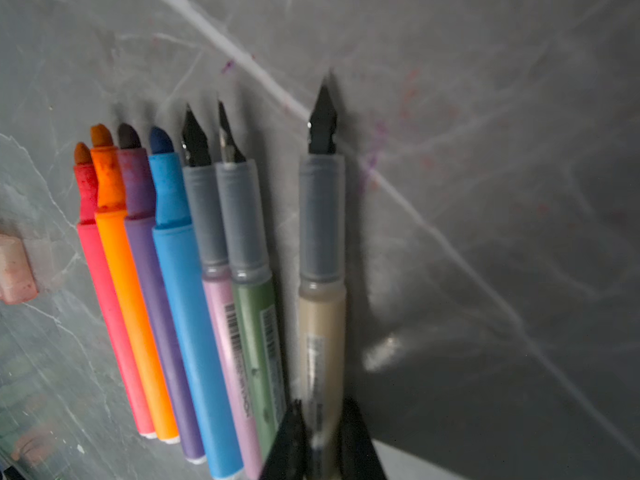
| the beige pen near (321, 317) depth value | 77 mm |
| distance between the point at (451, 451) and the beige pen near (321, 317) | 50 mm |
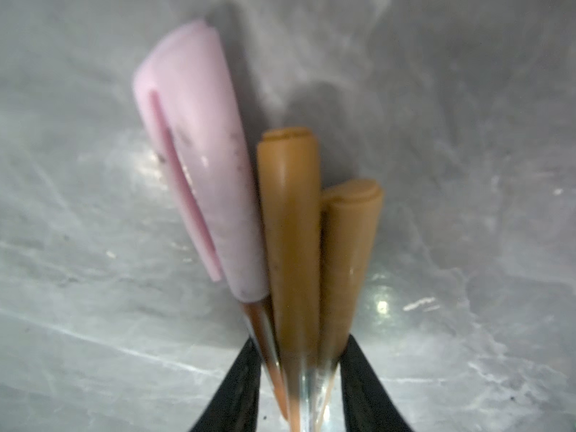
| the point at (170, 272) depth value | 78 mm |
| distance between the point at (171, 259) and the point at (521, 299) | 127 mm |
